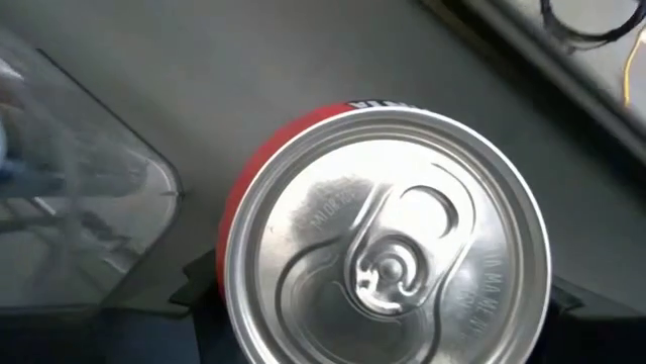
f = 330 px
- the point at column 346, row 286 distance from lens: 0.06 meters
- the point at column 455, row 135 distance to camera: 0.06 meters
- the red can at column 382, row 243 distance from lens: 0.06 meters
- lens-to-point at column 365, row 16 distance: 0.20 meters
